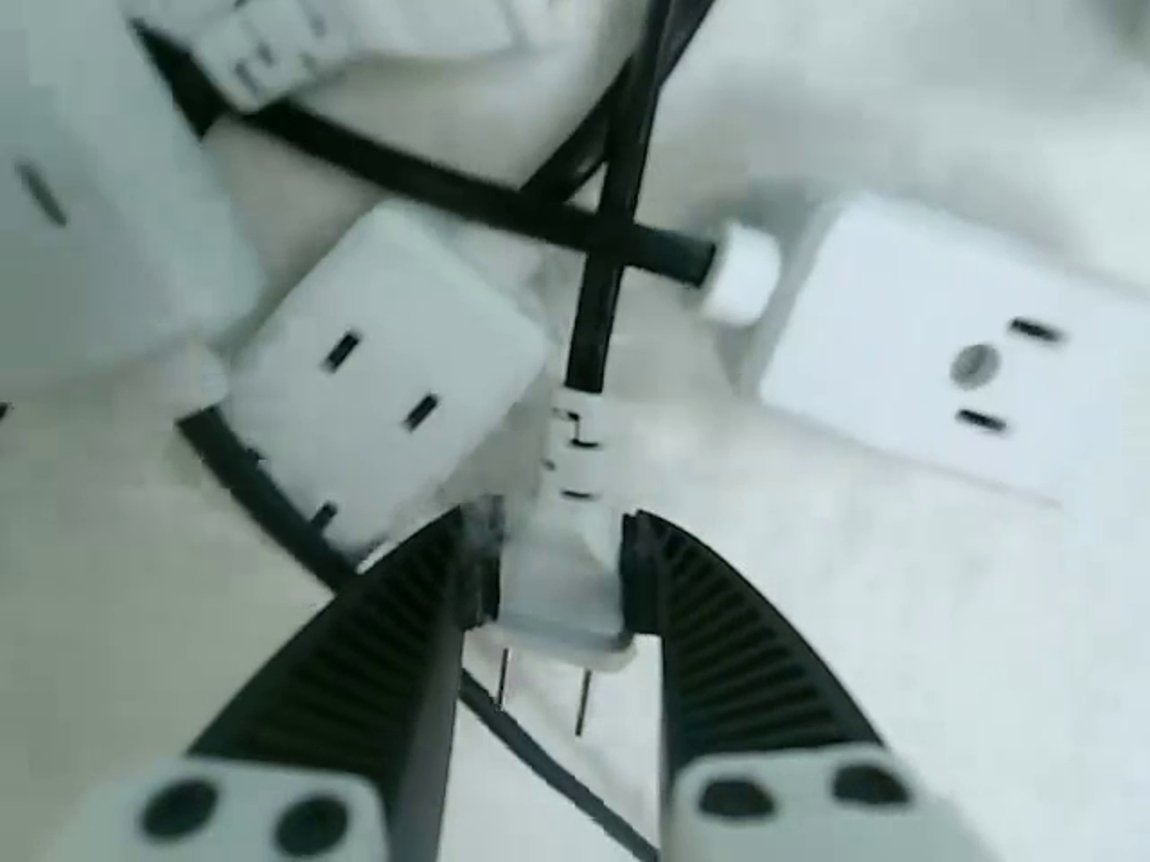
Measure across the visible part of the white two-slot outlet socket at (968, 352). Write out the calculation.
Actual span ~ 5.5 cm
Endpoints: (781, 282), (1121, 409)
Span in the image = sqrt((1121 - 781)**2 + (409 - 282)**2) = 363 px
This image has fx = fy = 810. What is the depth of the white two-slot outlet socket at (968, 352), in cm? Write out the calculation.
Distance = focal length * actual span / span in the image = 810 * 5.5 / 363 = 12.3 cm
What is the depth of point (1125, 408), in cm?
12.4
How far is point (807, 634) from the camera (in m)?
0.146
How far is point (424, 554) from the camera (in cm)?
11.7
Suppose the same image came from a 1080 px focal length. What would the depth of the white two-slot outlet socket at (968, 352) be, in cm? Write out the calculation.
Distance = focal length * actual span / span in the image = 1080 * 5.5 / 363 = 16.4 cm
